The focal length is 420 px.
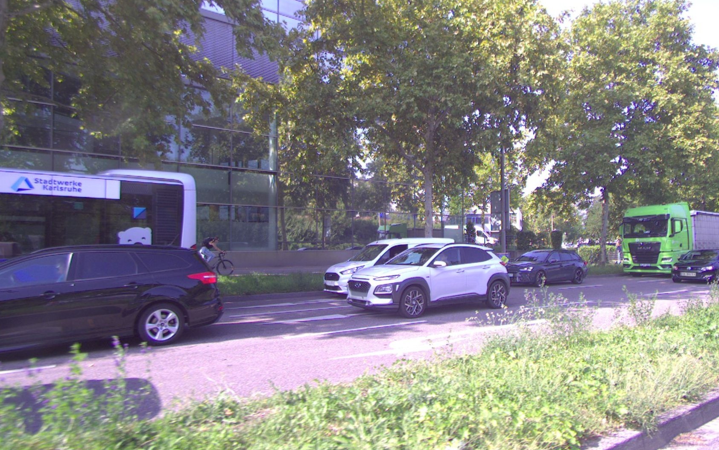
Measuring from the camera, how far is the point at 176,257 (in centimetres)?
675

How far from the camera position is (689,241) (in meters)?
22.4

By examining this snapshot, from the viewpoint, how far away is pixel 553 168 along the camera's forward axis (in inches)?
1037

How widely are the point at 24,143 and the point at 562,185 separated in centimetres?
2776

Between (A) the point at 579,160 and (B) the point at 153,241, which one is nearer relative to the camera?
(B) the point at 153,241

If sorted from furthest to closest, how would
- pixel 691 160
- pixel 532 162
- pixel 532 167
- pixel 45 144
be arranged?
pixel 532 167, pixel 532 162, pixel 691 160, pixel 45 144

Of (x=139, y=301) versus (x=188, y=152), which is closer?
(x=139, y=301)

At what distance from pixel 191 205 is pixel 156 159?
642 cm

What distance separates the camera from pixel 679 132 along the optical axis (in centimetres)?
2095

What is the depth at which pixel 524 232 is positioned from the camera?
120 feet

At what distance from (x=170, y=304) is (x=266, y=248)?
18.0m

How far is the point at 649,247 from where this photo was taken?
848 inches

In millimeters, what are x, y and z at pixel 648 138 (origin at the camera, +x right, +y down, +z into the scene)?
(14886, -4274, 21296)

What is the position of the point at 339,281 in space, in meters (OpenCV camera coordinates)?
(-0.57, 1.57, 12.15)

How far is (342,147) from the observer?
15.0m

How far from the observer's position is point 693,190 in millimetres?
33057

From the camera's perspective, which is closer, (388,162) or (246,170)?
(388,162)

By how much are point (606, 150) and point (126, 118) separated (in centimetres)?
2305

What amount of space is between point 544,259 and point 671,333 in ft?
38.0

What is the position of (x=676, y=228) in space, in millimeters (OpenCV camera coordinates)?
(16734, 207, 21681)

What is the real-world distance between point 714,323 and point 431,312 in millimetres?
4788

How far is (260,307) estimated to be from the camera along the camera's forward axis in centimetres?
1036

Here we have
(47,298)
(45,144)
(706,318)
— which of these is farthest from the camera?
(45,144)
